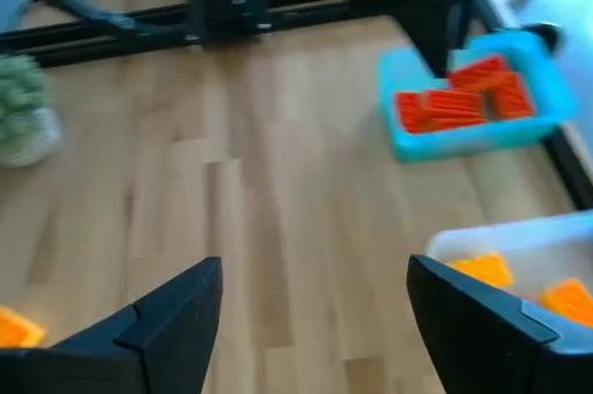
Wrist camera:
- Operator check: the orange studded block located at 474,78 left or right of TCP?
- Right
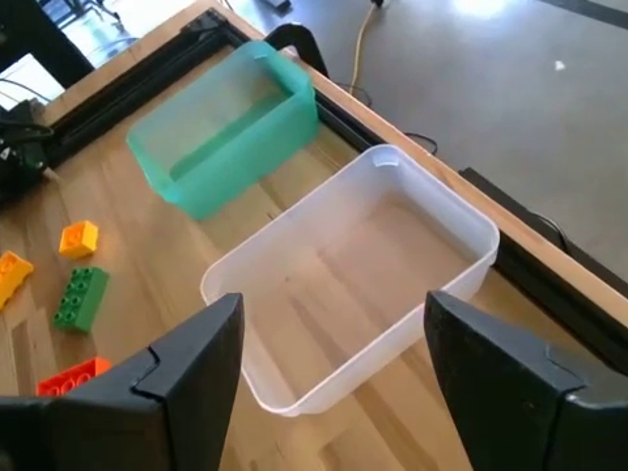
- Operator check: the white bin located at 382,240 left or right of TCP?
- Right
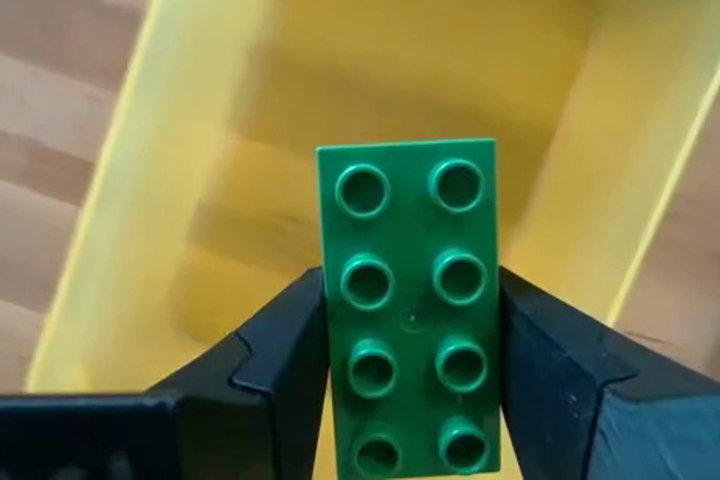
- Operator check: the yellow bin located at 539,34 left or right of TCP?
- Right
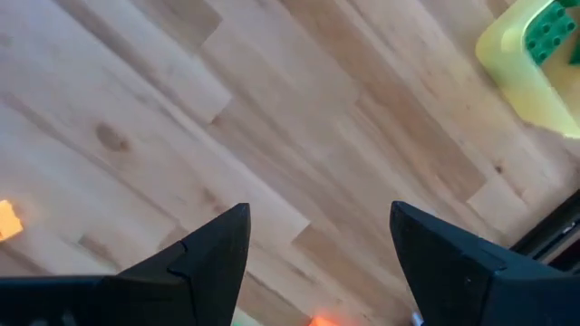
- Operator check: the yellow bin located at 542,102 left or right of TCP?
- Right
